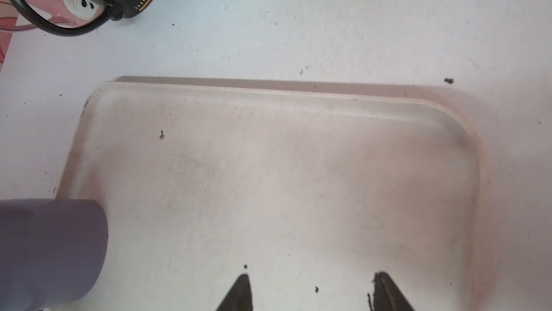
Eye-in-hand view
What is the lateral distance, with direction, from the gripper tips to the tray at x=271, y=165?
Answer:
Left by 2.3 centimeters
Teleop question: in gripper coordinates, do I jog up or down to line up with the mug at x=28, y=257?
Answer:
Down
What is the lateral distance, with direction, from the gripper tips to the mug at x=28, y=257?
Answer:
Left by 21.1 centimeters
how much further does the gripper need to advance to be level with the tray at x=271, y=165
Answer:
10.0 centimeters
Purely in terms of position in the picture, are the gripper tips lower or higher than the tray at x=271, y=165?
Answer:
Lower
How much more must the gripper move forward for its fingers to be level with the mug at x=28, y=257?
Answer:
8.7 centimeters
